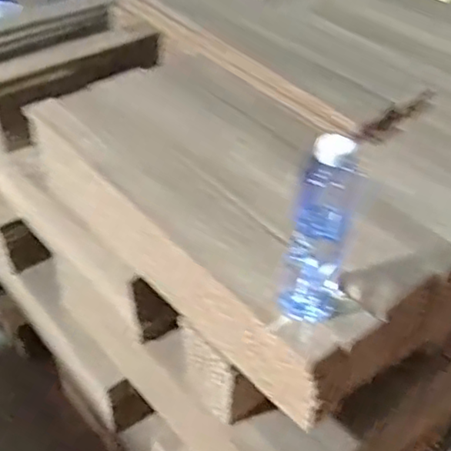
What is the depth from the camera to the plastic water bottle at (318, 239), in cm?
66.9
